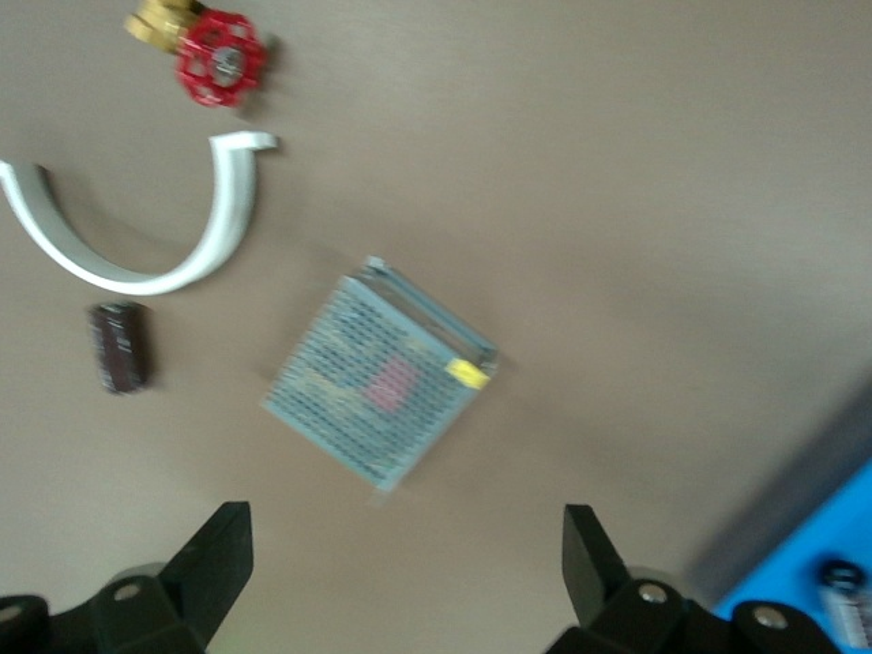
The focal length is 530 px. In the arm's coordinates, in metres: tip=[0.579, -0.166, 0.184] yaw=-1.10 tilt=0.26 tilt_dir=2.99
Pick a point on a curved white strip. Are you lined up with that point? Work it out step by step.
Curved white strip: pixel (141, 284)
Going straight down, the gripper lands at: (461, 365)
Error right in the image ≈ -0.218 m
Error up in the image ≈ 0.040 m
Image right, in the arm's axes = (cos(yaw), sin(yaw)) = (cos(-1.10), sin(-1.10)) = (0.454, -0.891)
Image up, in the arm's axes = (-sin(yaw), cos(yaw)) = (0.891, 0.454)
Move = error right * image right + error up * image up = -0.218 * (0.454, -0.891) + 0.040 * (0.891, 0.454) = (-0.063, 0.212) m
New position = tip + move = (0.579, -0.166) + (-0.063, 0.212) = (0.516, 0.046) m
Distance to move = sqrt((-0.063)^2 + 0.212^2) = 0.221 m
Lined up (within 0.02 m)? 0.221 >= 0.02, so no
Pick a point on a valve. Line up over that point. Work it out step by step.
Valve: pixel (220, 57)
Going straight down, the gripper lands at: (461, 365)
Error right in the image ≈ -0.127 m
Error up in the image ≈ 0.168 m
Image right, in the arm's axes = (cos(yaw), sin(yaw)) = (cos(-1.10), sin(-1.10)) = (0.454, -0.891)
Image up, in the arm's axes = (-sin(yaw), cos(yaw)) = (0.891, 0.454)
Move = error right * image right + error up * image up = -0.127 * (0.454, -0.891) + 0.168 * (0.891, 0.454) = (0.092, 0.189) m
New position = tip + move = (0.579, -0.166) + (0.092, 0.189) = (0.671, 0.023) m
Distance to move = sqrt(0.092^2 + 0.189^2) = 0.210 m
Lined up before the move (within 0.02 m)? 0.210 >= 0.02, so no
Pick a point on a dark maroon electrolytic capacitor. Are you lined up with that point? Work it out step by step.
Dark maroon electrolytic capacitor: pixel (120, 348)
Going straight down, the gripper lands at: (461, 365)
Error right in the image ≈ -0.245 m
Error up in the image ≈ -0.007 m (measured parallel to the ground, though from here the point appears above the landing spot)
Image right, in the arm's axes = (cos(yaw), sin(yaw)) = (cos(-1.10), sin(-1.10)) = (0.454, -0.891)
Image up, in the arm's axes = (-sin(yaw), cos(yaw)) = (0.891, 0.454)
Move = error right * image right + error up * image up = -0.245 * (0.454, -0.891) + (-0.007) * (0.891, 0.454) = (-0.117, 0.215) m
New position = tip + move = (0.579, -0.166) + (-0.117, 0.215) = (0.462, 0.049) m
Distance to move = sqrt((-0.117)^2 + 0.215^2) = 0.245 m
Lined up (within 0.02 m)? 0.245 >= 0.02, so no
